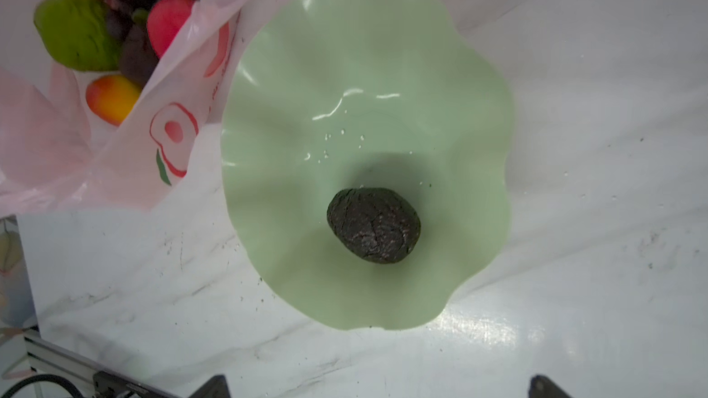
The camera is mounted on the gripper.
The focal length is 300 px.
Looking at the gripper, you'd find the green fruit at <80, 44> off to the left in this shot.
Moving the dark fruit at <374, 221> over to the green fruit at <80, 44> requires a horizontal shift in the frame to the left.
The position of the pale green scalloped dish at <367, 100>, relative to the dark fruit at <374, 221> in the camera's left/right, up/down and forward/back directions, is 0.6 centimetres to the left, 9.7 centimetres up and 4.0 centimetres forward.
